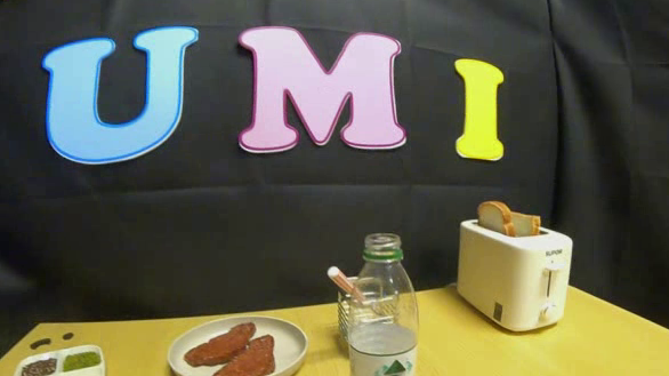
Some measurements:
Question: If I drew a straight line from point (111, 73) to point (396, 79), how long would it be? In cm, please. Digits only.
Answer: 58.9

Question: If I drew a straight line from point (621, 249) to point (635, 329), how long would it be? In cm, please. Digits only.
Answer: 51.8

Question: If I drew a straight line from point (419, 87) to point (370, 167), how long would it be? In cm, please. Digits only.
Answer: 25.3

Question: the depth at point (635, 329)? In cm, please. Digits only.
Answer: 43.7

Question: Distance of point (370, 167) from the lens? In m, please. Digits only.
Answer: 0.772

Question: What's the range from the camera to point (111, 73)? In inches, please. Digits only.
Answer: 23.5

